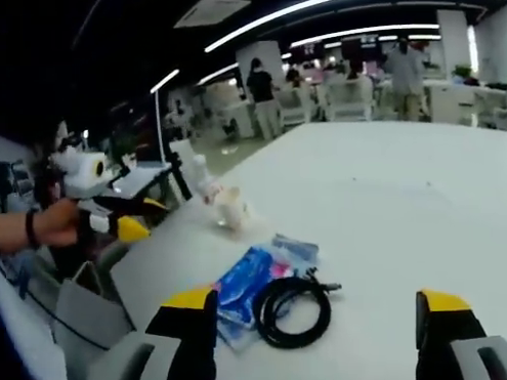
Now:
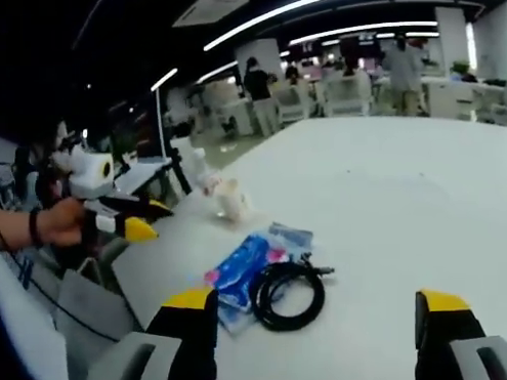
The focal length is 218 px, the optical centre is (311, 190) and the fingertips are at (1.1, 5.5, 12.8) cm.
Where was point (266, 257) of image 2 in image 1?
[270, 272]
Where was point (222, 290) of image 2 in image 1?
[224, 306]
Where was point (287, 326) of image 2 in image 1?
[292, 343]
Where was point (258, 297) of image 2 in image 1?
[262, 313]
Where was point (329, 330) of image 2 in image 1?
[335, 345]
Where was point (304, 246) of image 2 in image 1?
[310, 260]
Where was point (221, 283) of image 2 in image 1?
[224, 298]
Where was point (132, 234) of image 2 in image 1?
[126, 233]
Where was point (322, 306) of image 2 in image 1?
[328, 324]
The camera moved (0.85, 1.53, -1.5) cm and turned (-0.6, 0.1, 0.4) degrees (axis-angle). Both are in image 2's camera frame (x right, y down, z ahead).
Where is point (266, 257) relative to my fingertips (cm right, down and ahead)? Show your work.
Match in image 1: (270, 272)
Lens distortion: too large to triangulate
Estimated depth: about 34.9 cm
Right of the camera: about -7.5 cm
Down from the camera: about 11.3 cm
From the fingertips = (right, down, depth) - fingertips = (-7.5, 11.3, 34.9) - (1.1, 5.5, 12.8) = (-8.6, 5.8, 22.1) cm
Between the fingers? no
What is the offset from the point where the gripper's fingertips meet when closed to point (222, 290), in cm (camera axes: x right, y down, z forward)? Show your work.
Match in image 1: (224, 306)
Lens distortion: too large to triangulate
Estimated depth: about 28.3 cm
Right of the camera: about -13.3 cm
Down from the camera: about 15.0 cm
From the fingertips = (right, down, depth) - fingertips = (-13.3, 15.0, 28.3) - (1.1, 5.5, 12.8) = (-14.4, 9.5, 15.5) cm
Between the fingers? no
